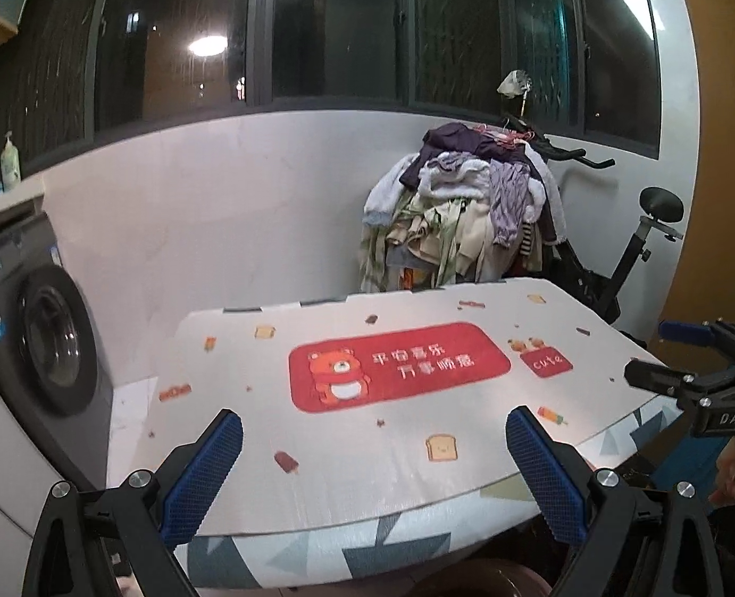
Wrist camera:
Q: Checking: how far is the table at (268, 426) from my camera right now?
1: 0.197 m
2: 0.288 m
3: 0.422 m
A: 3
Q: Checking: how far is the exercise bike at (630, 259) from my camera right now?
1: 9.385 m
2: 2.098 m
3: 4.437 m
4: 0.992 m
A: 4
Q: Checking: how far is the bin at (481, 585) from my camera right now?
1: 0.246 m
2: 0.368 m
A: 2
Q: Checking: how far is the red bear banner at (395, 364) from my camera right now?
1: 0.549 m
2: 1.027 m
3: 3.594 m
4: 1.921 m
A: 1
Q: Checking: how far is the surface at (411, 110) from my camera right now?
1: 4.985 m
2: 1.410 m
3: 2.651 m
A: 2
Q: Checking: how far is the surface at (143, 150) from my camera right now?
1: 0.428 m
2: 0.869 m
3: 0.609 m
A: 2
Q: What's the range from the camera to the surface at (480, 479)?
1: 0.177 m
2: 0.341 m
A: 2
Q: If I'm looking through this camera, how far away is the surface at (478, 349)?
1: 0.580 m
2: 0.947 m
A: 1
